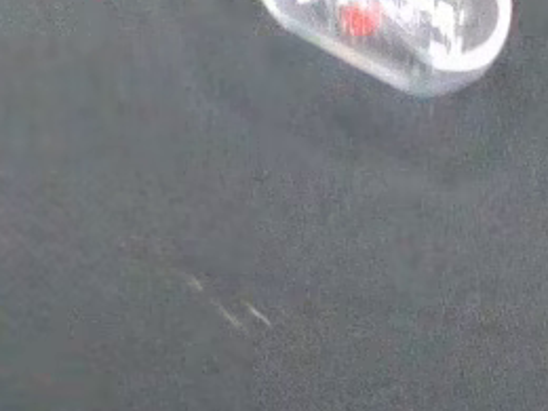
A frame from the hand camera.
distance camera the surface at <249, 135>
Measure in cm. around 29.2 cm
please estimate depth for the surface at <338, 152>
Measure in cm. around 29.1 cm
I'd like to know the distance between the surface at <249, 135> and the surface at <376, 112>. Measure in cm. around 3.0 cm
How far from the camera would you say the surface at <171, 64> is? Measure in cm. around 29.9 cm
Please report the distance between the lens and the surface at <38, 281>. Measure in cm. around 27.2 cm
What distance is the surface at <376, 112> from the camera at? Measure in cm. around 29.7 cm
Give me the range from the camera to the surface at <60, 393>. Measure in cm. around 26.1 cm
If I'm looking through this camera, how far away is the surface at <353, 384>? Measure in cm. around 26.6 cm
